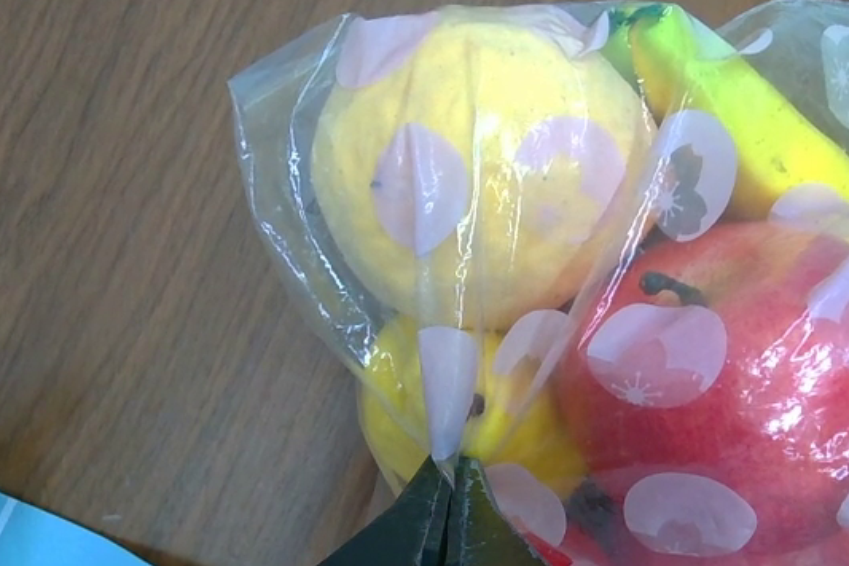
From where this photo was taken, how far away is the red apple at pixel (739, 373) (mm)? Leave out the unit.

126

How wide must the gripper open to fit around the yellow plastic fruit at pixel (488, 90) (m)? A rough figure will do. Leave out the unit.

0.08

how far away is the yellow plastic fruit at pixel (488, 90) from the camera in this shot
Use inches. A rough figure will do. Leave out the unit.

5

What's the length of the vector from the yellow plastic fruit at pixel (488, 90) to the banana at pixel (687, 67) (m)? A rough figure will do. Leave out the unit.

0.05

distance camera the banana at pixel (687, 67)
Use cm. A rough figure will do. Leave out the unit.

14

